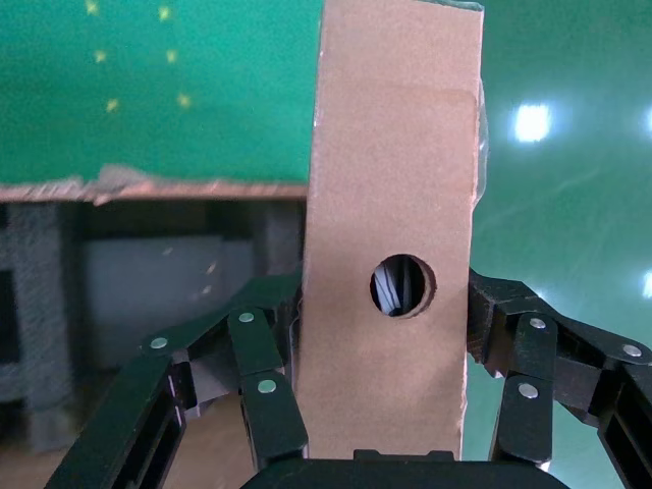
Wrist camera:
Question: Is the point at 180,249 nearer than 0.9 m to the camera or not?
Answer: Yes

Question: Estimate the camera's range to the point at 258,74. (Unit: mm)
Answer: 562 mm or so.

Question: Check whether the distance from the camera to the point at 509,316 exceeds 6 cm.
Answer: Yes

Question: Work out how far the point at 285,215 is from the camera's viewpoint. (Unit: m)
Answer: The point at 285,215 sits about 0.543 m away.

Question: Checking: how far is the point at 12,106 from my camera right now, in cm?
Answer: 49.6 cm, roughly.

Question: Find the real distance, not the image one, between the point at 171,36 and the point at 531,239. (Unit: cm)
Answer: Around 59.3 cm.

